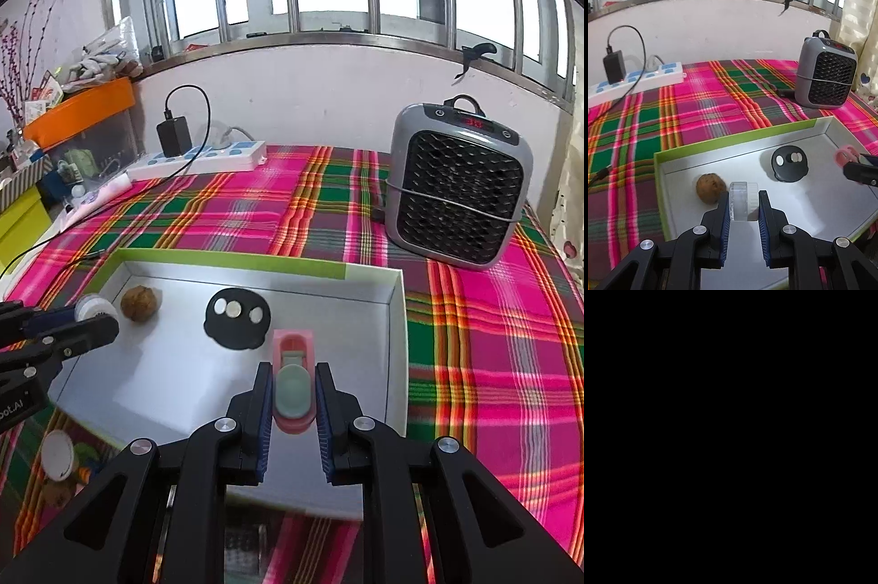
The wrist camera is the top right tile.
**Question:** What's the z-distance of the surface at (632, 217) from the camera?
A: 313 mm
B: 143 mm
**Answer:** B

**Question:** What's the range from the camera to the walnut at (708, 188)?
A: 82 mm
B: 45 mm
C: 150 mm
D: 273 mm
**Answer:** C

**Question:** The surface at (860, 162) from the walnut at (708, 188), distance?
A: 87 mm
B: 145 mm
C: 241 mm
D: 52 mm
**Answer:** B

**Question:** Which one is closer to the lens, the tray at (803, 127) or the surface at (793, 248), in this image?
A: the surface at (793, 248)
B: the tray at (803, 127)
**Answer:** A

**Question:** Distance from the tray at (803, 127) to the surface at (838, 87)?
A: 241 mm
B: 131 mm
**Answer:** B

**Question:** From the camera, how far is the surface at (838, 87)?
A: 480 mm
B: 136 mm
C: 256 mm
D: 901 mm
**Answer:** C

